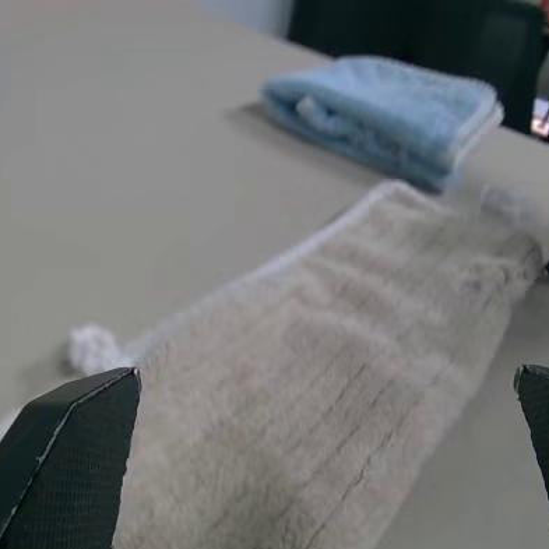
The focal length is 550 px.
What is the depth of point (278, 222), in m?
0.306
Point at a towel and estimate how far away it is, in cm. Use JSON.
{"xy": [405, 119], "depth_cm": 38.1}
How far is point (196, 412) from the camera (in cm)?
17.9
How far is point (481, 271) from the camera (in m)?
0.313
